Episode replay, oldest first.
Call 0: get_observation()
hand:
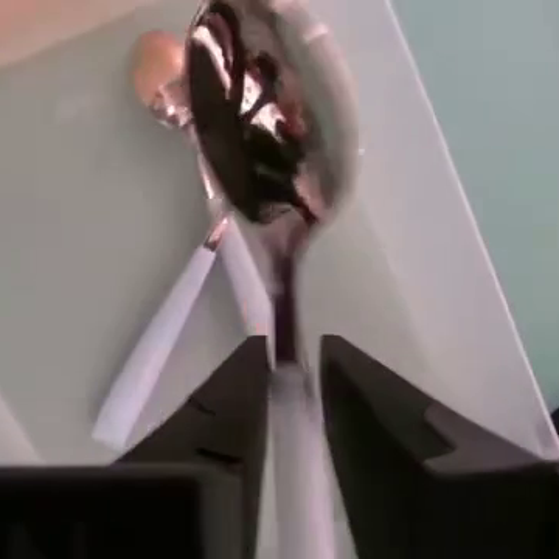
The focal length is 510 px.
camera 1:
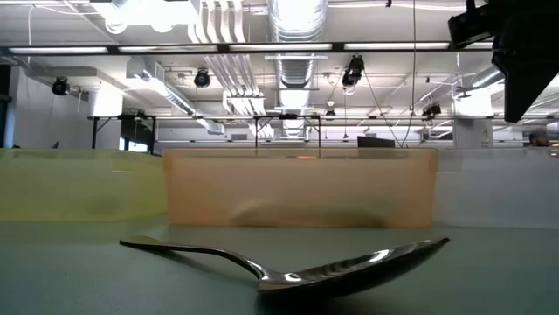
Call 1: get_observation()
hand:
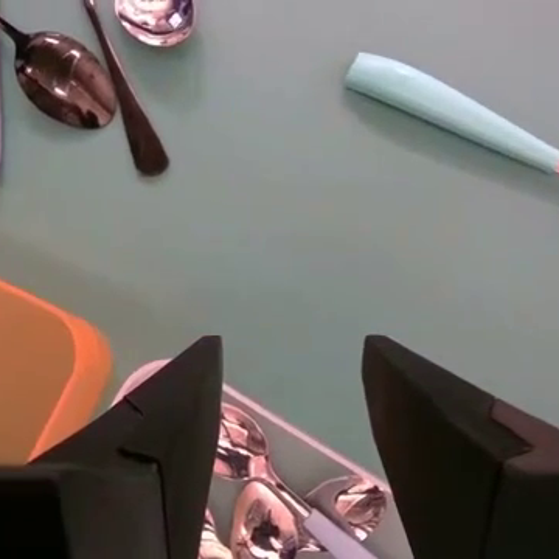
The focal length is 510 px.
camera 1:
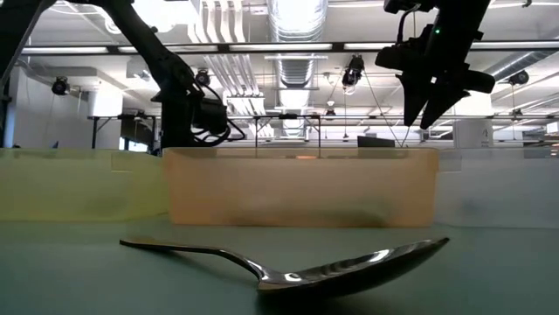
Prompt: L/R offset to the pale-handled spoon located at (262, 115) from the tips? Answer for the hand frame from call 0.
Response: 0.4 inches to the left

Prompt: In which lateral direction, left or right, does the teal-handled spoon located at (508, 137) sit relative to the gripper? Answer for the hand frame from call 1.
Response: right

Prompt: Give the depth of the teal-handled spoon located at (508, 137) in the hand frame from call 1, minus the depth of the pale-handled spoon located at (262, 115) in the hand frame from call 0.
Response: 5.2 inches

